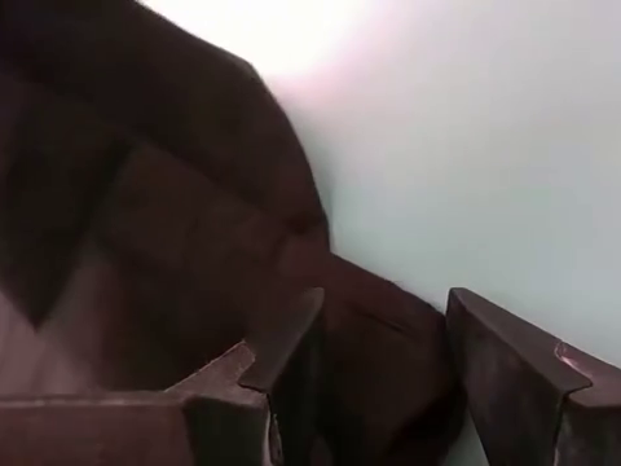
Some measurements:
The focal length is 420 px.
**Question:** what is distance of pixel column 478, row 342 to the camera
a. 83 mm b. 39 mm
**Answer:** a

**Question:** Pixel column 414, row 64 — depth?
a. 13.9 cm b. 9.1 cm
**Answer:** a

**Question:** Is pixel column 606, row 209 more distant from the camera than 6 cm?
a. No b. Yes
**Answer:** b

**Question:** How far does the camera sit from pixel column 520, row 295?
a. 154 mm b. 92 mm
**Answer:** b

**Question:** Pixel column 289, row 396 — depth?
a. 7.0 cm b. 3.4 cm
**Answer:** a

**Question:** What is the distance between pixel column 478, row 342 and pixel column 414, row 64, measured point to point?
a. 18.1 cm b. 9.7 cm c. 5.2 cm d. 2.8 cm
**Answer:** b

